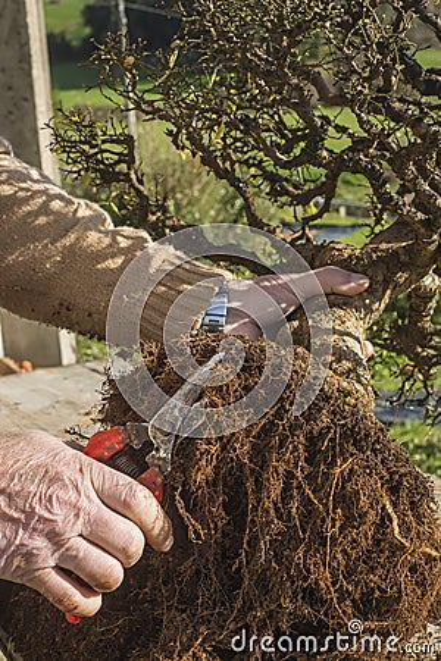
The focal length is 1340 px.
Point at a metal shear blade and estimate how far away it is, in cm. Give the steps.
Location: (180, 416)
Edge pixels: (150, 464), (218, 353)
Apparent span = √((218 - 150)² + (464 - 353)²) = 130 px
True span ≈ 8.3 cm
Distance from the camera = focal length · true span / apparent span = 1340 · 8.3 / 130 = 85.6 cm
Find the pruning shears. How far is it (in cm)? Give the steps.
Location: (155, 435)
Edge pixels: (66, 617), (222, 353)
Apparent span = √((222 - 66)² + (617 - 353)²) = 307 px
True span ≈ 19.7 cm
Distance from the camera = focal length · true span / apparent span = 1340 · 19.7 / 307 = 86.0 cm
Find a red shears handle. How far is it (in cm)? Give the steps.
Location: (105, 453)
Edge pixels: (78, 623), (124, 429)
Apparent span = √((124 - 78)² + (623 - 429)²) = 199 px
True span ≈ 13.0 cm
Distance from the camera = focal length · true span / apparent span = 1340 · 13.0 / 199 = 87.5 cm
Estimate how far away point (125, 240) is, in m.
1.184
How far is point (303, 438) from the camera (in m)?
0.844
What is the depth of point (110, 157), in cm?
127.7
